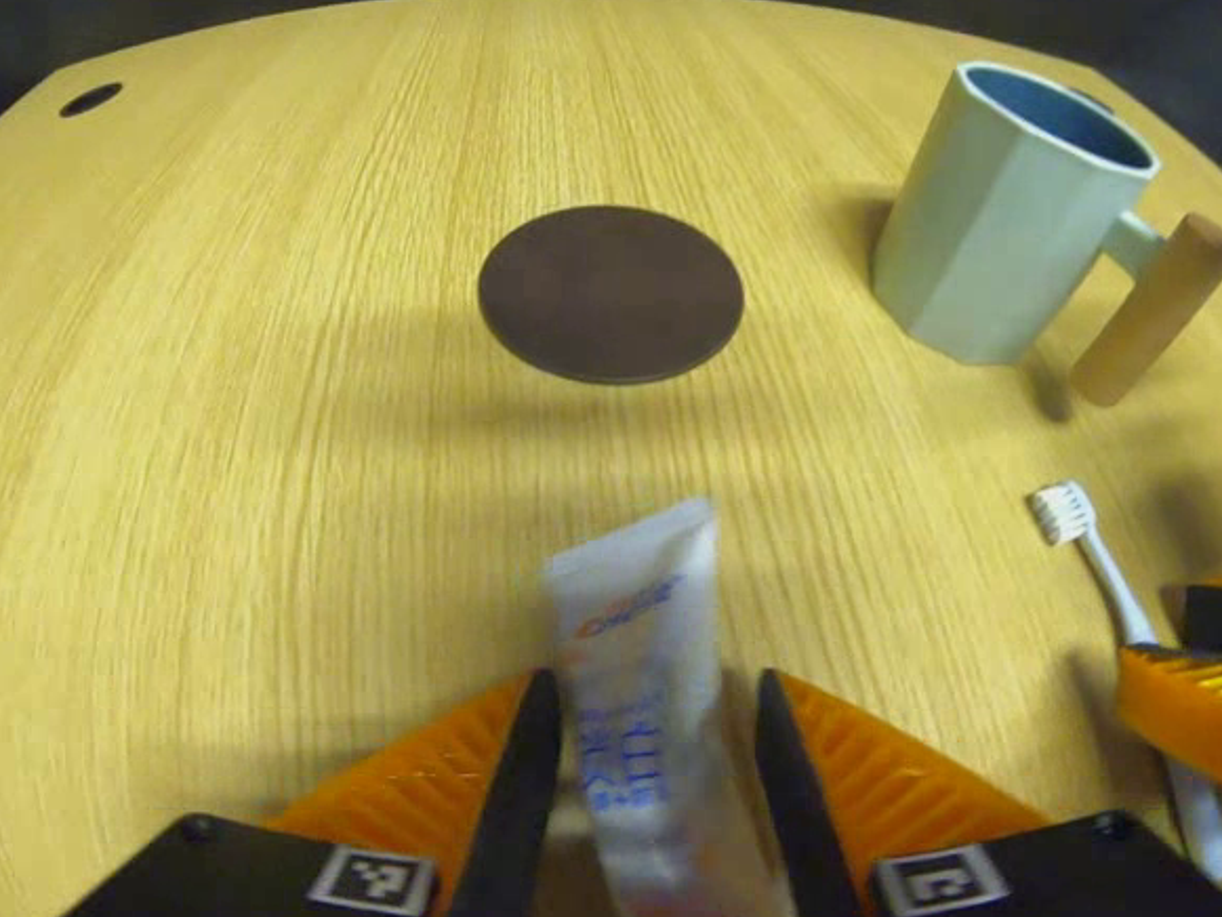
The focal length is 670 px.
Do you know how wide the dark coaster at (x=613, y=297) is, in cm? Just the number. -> 10.0
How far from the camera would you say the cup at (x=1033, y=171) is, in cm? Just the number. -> 18.2
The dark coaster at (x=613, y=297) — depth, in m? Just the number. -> 0.246
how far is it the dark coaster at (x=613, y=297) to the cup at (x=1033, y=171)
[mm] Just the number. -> 159
